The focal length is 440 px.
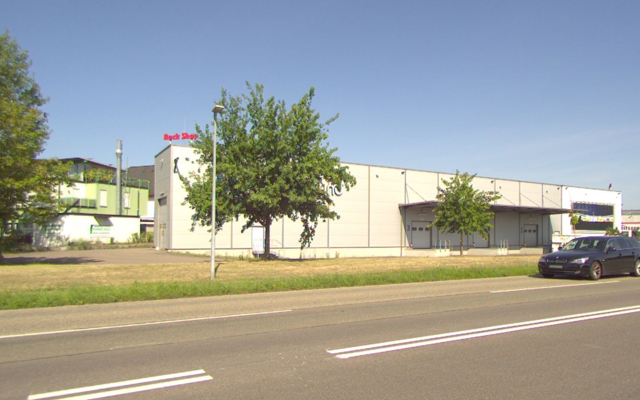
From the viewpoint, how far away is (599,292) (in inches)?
406

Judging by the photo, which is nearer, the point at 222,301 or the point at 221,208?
the point at 222,301

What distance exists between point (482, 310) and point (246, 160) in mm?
14555

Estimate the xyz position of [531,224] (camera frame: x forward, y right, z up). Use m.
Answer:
(61.23, 29.24, -3.25)

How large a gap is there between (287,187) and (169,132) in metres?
22.7

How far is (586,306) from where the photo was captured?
8.20 metres

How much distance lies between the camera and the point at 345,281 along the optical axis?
1286cm

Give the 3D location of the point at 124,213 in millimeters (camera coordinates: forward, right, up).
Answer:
(47878, -21358, -1451)

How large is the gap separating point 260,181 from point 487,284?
12310 mm

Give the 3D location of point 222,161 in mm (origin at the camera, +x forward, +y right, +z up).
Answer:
(18600, -4109, 1561)

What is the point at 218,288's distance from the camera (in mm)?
10930

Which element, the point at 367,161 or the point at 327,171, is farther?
the point at 367,161

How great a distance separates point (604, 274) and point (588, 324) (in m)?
10.5

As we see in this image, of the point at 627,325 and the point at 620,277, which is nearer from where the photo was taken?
the point at 627,325

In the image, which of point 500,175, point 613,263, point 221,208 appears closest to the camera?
point 613,263

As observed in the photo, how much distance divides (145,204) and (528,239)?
5201 centimetres

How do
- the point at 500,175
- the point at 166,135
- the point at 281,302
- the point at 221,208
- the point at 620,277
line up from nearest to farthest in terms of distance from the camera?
the point at 281,302 < the point at 620,277 < the point at 221,208 < the point at 166,135 < the point at 500,175

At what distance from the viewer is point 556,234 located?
5511cm

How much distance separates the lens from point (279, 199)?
20.8 metres

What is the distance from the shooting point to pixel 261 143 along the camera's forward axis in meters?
20.4

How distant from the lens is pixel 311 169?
1977cm

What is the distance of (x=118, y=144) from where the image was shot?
177ft

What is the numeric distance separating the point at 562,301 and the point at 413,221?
136 ft
